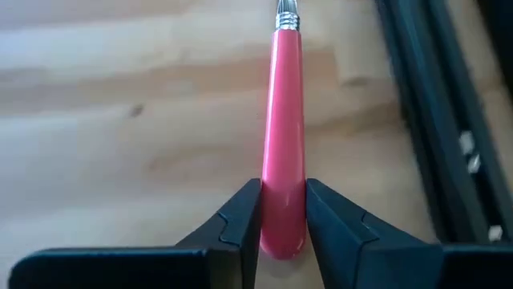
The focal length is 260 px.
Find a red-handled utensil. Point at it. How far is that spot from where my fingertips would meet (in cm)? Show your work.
Where the fingertips would meet: pixel (284, 189), depth ≈ 10.9 cm
Red-handled utensil: pixel (285, 120), depth ≈ 10.3 cm
Ahead = object depth − fingertip depth = 10.3 − 10.9 = -0.6 cm
Right of the fingertips ≈ 0.0 cm
Down from the fingertips ≈ -2.8 cm
Total distance = √(ahead² + right² + down²) = √((-0.6)² + 0.0² + (-2.8)²) = 2.9 cm
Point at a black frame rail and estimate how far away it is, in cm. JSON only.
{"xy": [434, 120], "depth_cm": 10.5}
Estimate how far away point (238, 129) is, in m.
0.112
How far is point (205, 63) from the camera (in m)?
0.118
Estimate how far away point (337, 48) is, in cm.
12.7
